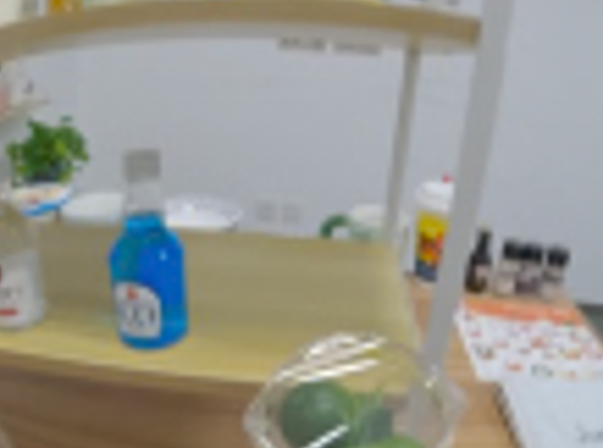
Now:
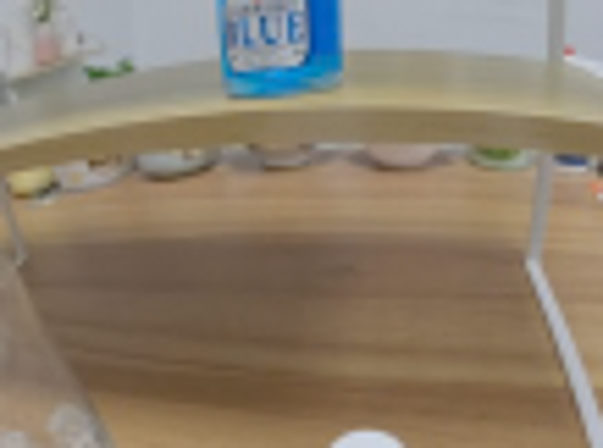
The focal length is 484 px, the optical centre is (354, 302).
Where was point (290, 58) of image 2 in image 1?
[151, 332]
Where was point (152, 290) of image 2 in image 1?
[76, 392]
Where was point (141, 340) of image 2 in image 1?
[68, 436]
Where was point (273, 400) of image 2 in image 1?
out of view
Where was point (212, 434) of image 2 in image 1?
out of view
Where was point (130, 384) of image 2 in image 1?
out of view
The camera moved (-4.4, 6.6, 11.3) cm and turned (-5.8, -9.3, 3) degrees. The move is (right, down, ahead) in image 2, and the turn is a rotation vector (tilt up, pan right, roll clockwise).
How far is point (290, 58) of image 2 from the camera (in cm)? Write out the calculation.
Match in image 1: (151, 332)
Lens distortion: too large to triangulate
Depth ≈ 12.7 cm
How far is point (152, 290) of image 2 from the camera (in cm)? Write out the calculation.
Match in image 1: (76, 392)
Lens distortion: too large to triangulate
Depth ≈ 34.8 cm
